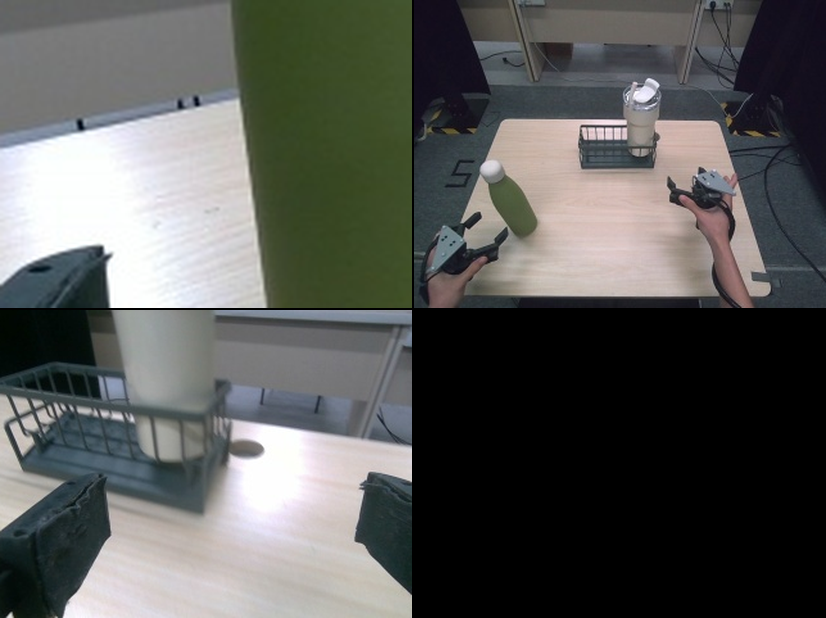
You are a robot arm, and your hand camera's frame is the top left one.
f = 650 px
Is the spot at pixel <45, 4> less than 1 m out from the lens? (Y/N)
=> N
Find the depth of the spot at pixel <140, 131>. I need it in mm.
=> 551 mm
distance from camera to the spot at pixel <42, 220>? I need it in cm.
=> 41.1 cm
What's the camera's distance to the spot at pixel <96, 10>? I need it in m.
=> 1.644 m
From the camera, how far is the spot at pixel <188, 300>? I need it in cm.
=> 29.9 cm
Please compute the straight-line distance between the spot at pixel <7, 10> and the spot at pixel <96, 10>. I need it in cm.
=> 19.5 cm
